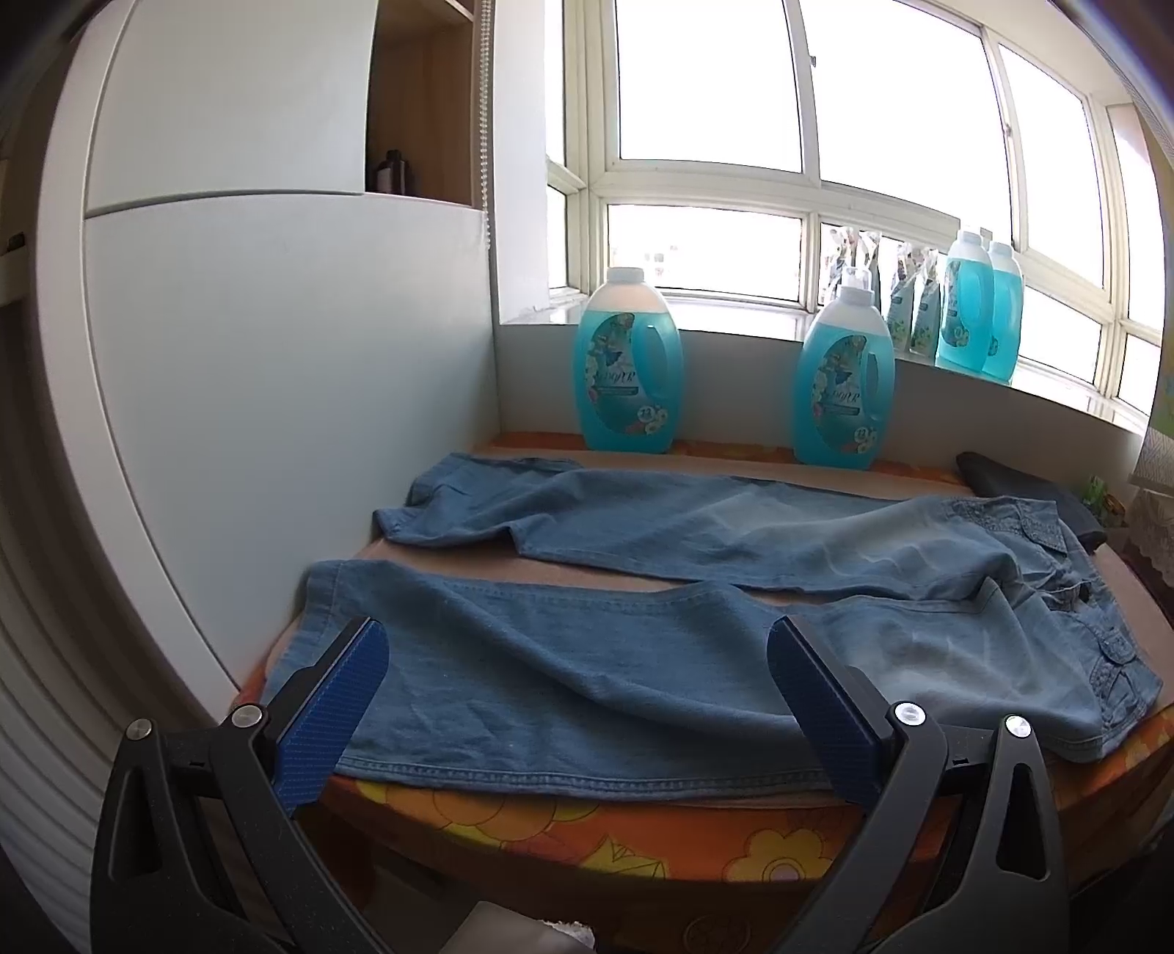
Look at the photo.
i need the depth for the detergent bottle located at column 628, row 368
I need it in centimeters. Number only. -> 60.9
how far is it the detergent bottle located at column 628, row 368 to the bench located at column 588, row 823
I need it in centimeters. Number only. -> 54.4
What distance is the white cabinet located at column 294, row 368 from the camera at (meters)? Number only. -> 0.327
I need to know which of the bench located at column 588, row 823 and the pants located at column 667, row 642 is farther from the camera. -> pants
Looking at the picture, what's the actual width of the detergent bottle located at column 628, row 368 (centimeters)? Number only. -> 16.2
